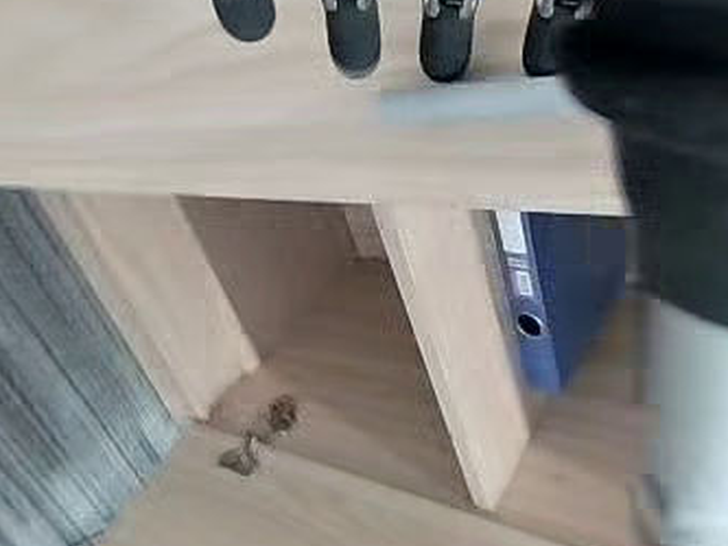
(1) What distance separates the spot at (x=71, y=468) from the camera, in inches? Digits only.
Solution: 30.7
(2) What's the distance from my viewpoint to the spot at (x=423, y=468), in inches? Digits only.
Solution: 25.6
(3) i need the depth for the spot at (x=47, y=503)
I need it in inches. Digits only.
Solution: 30.0
(4) checking depth order, the spot at (x=663, y=385) or the spot at (x=165, y=372) nearer the camera?
Solution: spot at (x=663, y=385)
(5) Let me know the depth of the spot at (x=99, y=405). I need it in inches. Digits only.
Solution: 31.4
(6) Check whether the distance from the camera to the spot at (x=119, y=516) is below 70 inches. Return a boolean.
Solution: true
